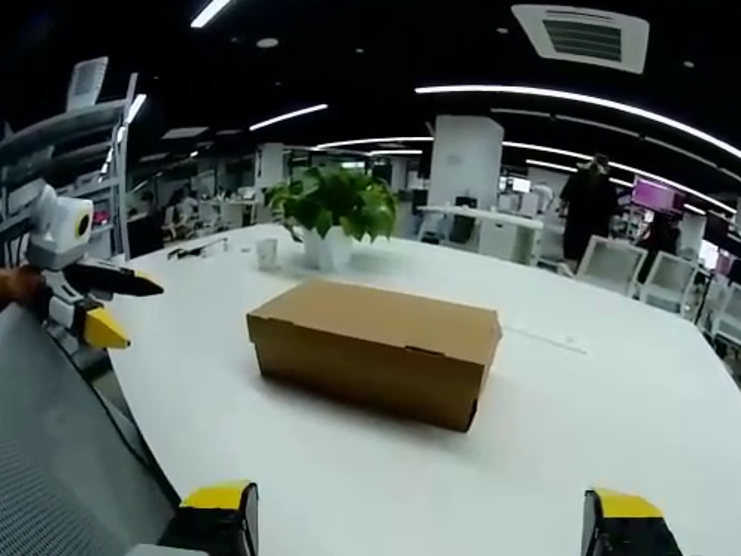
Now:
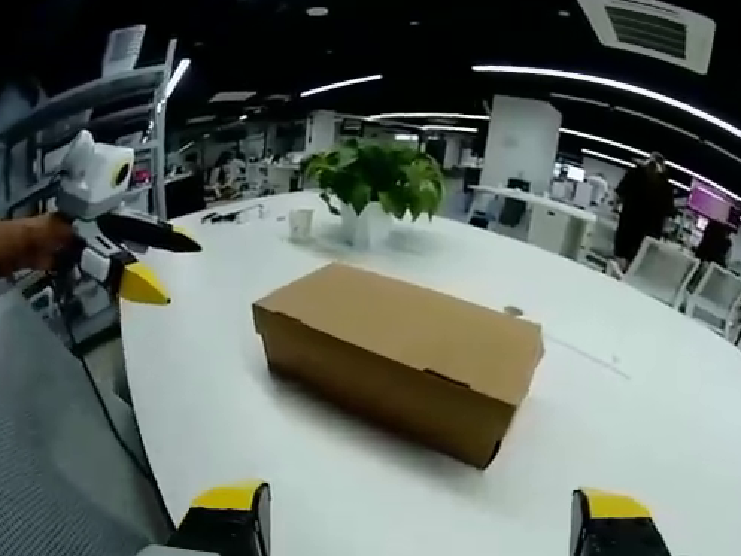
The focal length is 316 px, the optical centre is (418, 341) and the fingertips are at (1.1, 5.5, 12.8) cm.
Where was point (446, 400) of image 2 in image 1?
[425, 374]
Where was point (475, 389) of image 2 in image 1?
[449, 356]
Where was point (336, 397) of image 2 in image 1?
[326, 389]
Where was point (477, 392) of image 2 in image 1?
[451, 359]
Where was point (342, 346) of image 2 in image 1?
[330, 339]
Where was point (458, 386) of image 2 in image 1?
[434, 356]
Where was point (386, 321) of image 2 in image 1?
[367, 316]
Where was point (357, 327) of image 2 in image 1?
[342, 322]
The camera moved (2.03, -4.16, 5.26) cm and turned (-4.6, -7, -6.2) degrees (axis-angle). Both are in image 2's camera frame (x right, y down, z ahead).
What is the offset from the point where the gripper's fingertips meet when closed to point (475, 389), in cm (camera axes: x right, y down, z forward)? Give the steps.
Same point in image 1: (449, 356)
Lens distortion: small
With the camera's turn undone = (449, 356) rotated by (4.6, 7, 6.2) degrees = (488, 336)
Disparity in y = 336 − 389 = -53 px
Pixels from centre = 336 − 341 = -5 px
Depth = (focal length × move down − pixels from centre × move ahead) / disparity = (316 × (-4.16) − (-5) × 5.26) / (-53) = (-1314.56 − (-26.3)) / (-53) = -1288.26 / (-53) = 24.3 cm
Right of the camera = (x − centre x) × depth / focal length = (475 − 418) × 24.3 / 316 = 4.4 cm
Down from the camera = (y − centre y) × depth / focal length = (389 − 341) × 24.3 / 316 = 3.7 cm
From the fingertips = (right, down, depth) − fingertips = (4.4, 3.7, 24.3) − (1.1, 5.5, 12.8) = (3.3, -1.8, 11.5) cm
Is that point where the fingertips would close? no
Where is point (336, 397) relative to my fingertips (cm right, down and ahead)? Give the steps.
Same point in image 1: (326, 389)
Lens distortion: small
With the camera's turn undone = (326, 389) rotated by (4.6, 7, 6.2) degrees = (364, 355)
Disparity in y = 355 − 397 = -42 px
Pixels from centre = 355 − 341 = 14 px
Depth = (focal length × move down − pixels from centre × move ahead) / disparity = (316 × (-4.16) − 14 × 5.26) / (-42) = (-1314.56 − 73.64) / (-42) = -1388.2 / (-42) = 33.1 cm
Right of the camera ≈ -8.9 cm
Down from the camera ≈ 6.0 cm
From the fingertips = (right, down, depth) − fingertips = (-8.9, 6.0, 33.1) − (1.1, 5.5, 12.8) = (-10.0, 0.5, 20.3) cm
Is that point where the fingertips would close? no
